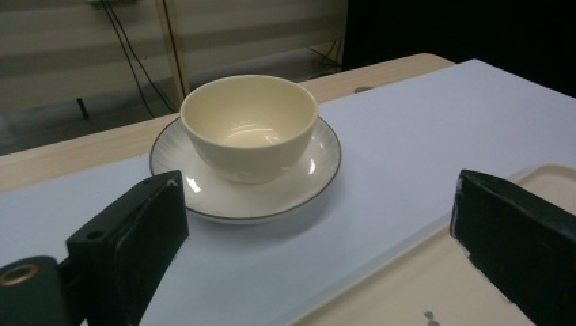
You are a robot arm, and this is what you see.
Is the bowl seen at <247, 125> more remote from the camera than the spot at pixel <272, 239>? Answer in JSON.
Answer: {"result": true}
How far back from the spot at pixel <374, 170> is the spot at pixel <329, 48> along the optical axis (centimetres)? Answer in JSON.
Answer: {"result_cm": 150.8}
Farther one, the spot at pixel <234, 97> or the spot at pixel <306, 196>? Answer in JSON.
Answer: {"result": "spot at pixel <234, 97>"}
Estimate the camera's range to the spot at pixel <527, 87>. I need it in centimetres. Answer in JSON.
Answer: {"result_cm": 47.3}
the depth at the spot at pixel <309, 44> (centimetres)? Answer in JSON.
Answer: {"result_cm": 156.1}
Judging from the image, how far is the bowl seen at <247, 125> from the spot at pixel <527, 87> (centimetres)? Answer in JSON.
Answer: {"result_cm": 46.1}
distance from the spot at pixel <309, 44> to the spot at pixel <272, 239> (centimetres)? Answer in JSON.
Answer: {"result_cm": 149.2}
